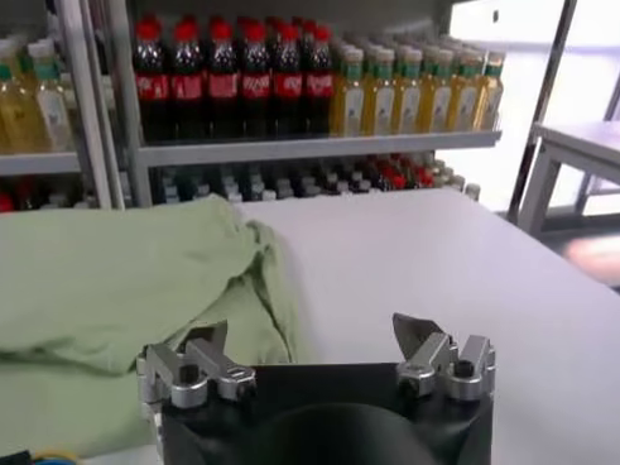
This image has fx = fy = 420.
dist pixel (601, 340) to pixel (188, 125)? [cm] Return JSON. -> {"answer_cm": 81.0}
Can you tell how far pixel (580, 116) is from the camera? [cm] Return JSON. -> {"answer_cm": 188.4}
Give me the difference in range between pixel (265, 207) and pixel (42, 233), the first being farther. [cm] Return JSON. -> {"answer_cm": 7.8}
Give me the range from the camera to pixel (584, 100). [cm] Return JSON. -> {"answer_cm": 184.9}
Which one's further back, pixel (601, 340) or pixel (188, 125)? Return JSON. -> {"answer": "pixel (188, 125)"}
